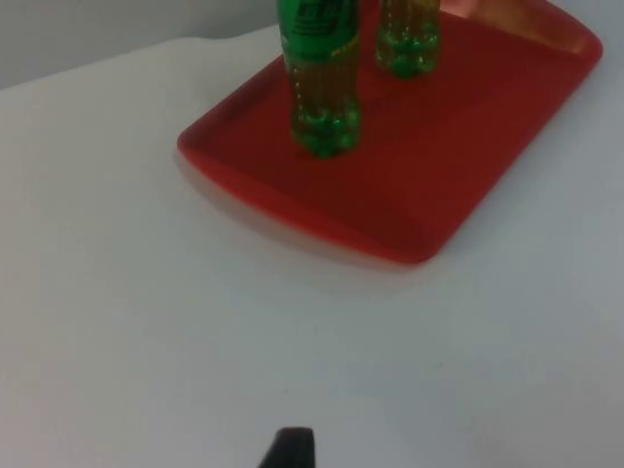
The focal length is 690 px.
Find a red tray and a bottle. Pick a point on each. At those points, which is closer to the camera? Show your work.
Red tray: at (443, 132), depth ≈ 61.3 cm
Bottle: at (320, 28), depth ≈ 50.0 cm
Depths: 50.0 < 61.3
Closer: bottle
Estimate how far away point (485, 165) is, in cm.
58.2
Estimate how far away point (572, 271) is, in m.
0.511
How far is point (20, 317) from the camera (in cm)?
50.2
